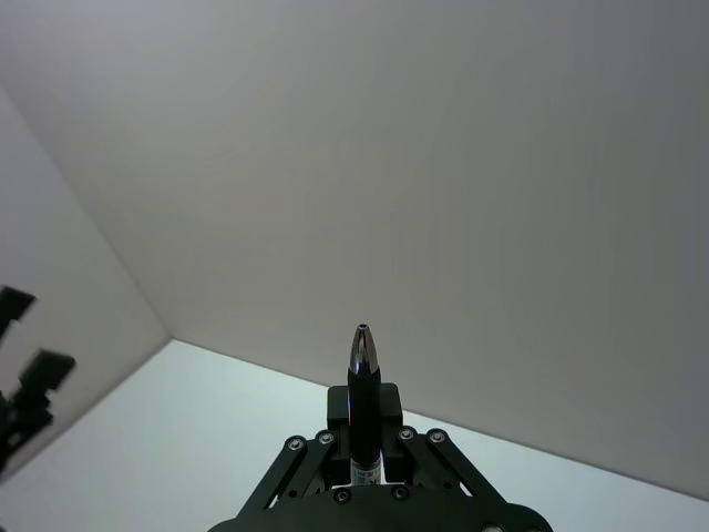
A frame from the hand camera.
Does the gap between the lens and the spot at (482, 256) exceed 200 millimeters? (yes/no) yes
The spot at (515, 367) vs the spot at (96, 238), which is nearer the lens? spot at (515, 367)
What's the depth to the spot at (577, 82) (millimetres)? 269
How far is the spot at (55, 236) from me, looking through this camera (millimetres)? 810
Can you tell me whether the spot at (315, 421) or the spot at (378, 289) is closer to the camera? spot at (378, 289)
